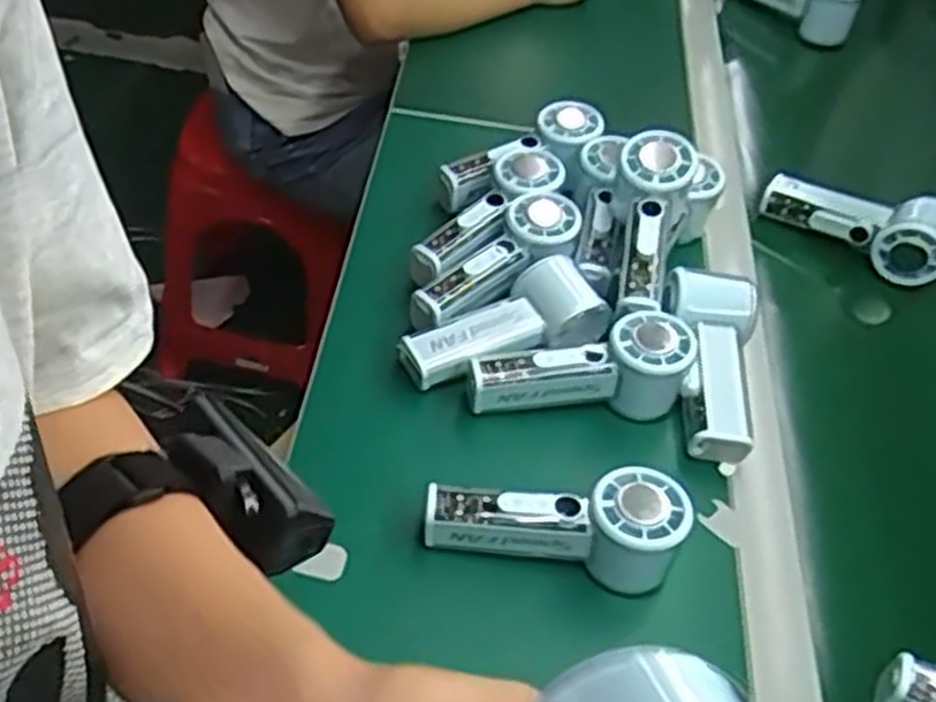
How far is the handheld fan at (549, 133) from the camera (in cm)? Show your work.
Edge pixels: (440, 203), (599, 110)
Physical span ~ 16.1 cm
Span in pixels = sqrt((599 - 440)**2 + (203 - 110)**2) = 184 px
Focal length ~ 920 px
Depth = focal length * physical span / span in pixels = 920 * 16.1 / 184 = 80.5 cm
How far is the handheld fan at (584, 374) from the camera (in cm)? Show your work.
Edge pixels: (469, 367), (692, 365)
Physical span ~ 16.1 cm
Span in pixels = sqrt((692 - 469)**2 + (367 - 365)**2) = 223 px
Depth = focal length * physical span / span in pixels = 920 * 16.1 / 223 = 66.4 cm
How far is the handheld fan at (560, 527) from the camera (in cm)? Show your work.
Edge pixels: (430, 484), (681, 546)
Physical span ~ 16.1 cm
Span in pixels = sqrt((681 - 430)**2 + (546 - 484)**2) = 259 px
Depth = focal length * physical span / span in pixels = 920 * 16.1 / 259 = 57.2 cm
